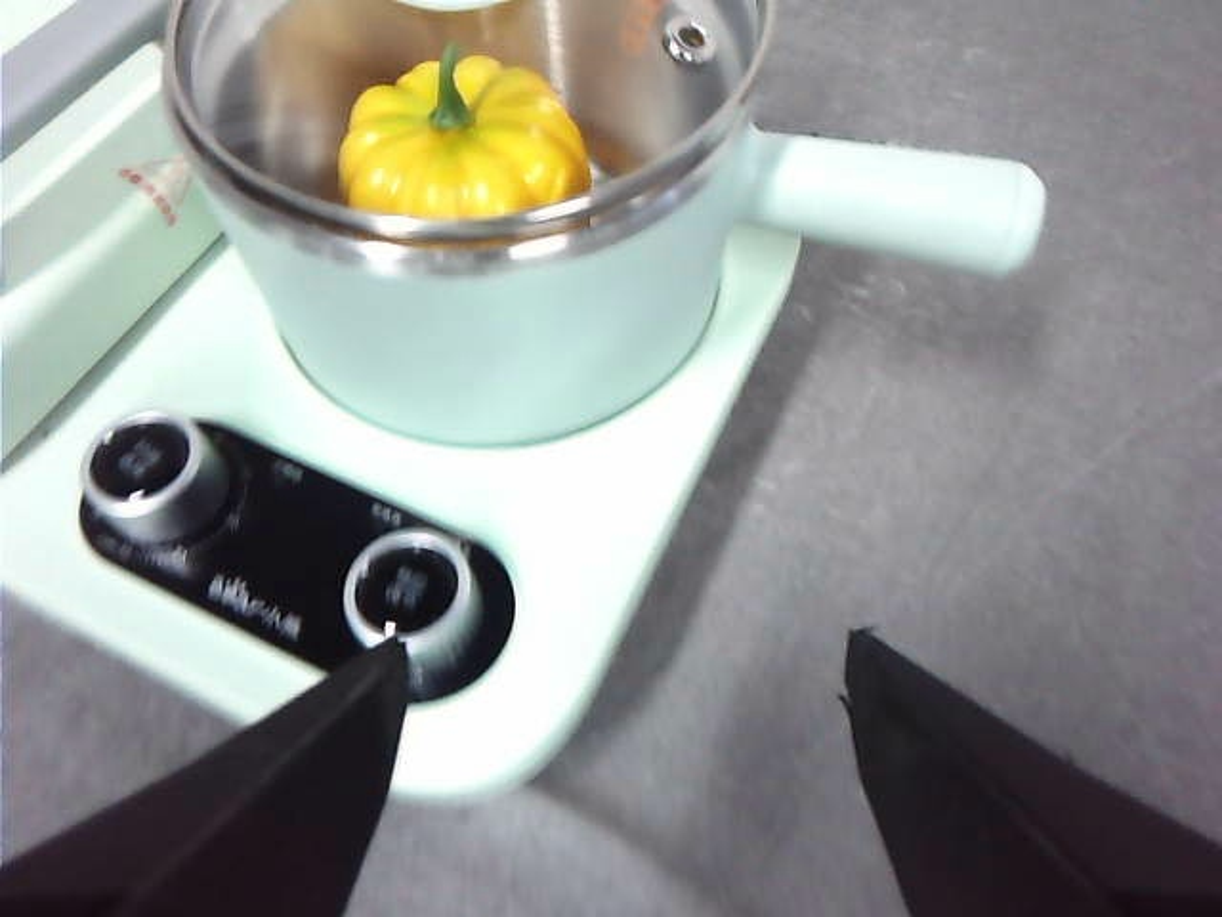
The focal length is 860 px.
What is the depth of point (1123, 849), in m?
0.07
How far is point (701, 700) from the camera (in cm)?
28.5
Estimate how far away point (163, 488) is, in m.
0.23
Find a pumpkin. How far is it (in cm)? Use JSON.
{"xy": [463, 140], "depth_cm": 26.2}
